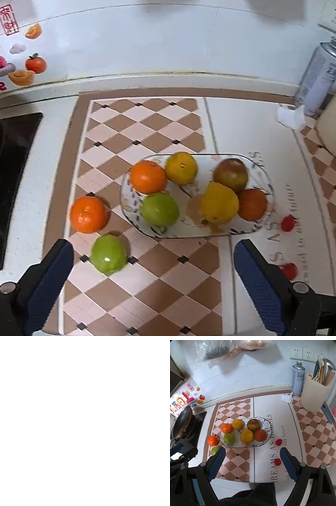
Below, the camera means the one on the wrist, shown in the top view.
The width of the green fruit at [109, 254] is 5.9 centimeters.
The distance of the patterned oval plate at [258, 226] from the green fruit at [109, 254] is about 24.6 centimeters.
